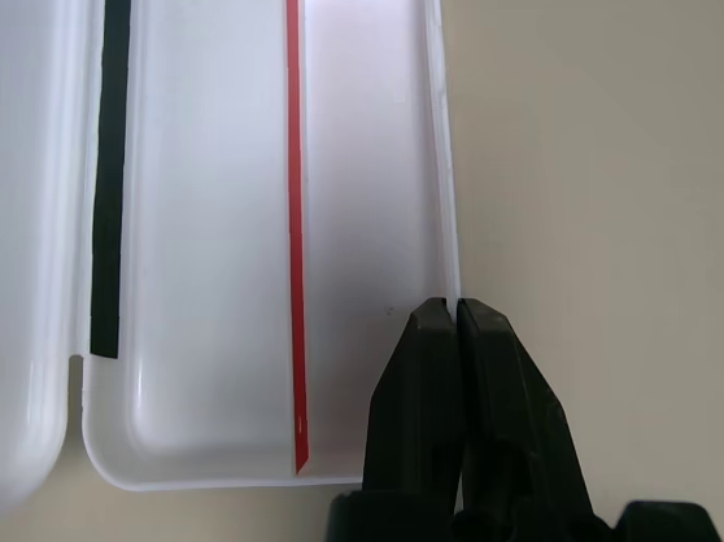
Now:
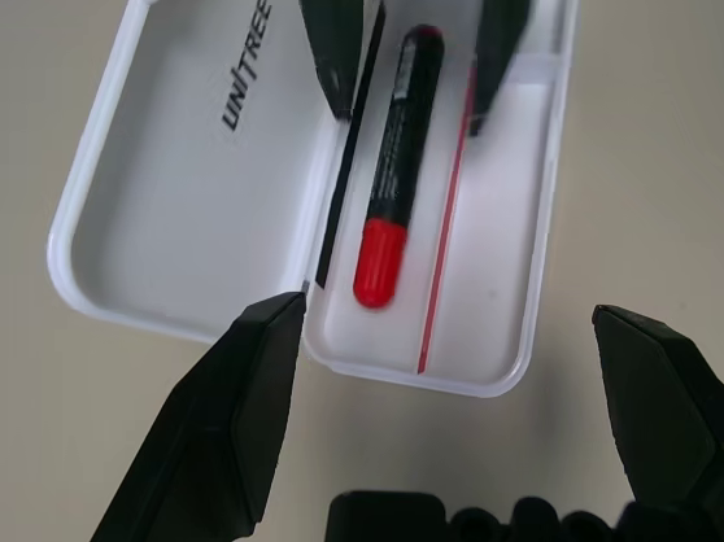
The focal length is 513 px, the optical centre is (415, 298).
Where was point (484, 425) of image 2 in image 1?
out of view
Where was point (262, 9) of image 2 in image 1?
out of view
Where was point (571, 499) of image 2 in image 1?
out of view
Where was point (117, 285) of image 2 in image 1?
out of view
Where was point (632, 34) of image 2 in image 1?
out of view
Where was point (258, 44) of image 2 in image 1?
out of view
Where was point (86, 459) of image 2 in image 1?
out of view
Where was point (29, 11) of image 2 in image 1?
out of view
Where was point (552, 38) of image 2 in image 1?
out of view
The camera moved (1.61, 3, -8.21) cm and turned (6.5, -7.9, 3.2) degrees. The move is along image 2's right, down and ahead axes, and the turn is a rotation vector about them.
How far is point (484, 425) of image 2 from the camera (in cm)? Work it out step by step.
In image 1: out of view, so can't triangulate
Estimated depth ≈ 18.7 cm
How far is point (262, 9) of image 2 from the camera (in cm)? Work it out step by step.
In image 1: out of view, so can't triangulate
Estimated depth ≈ 18.6 cm
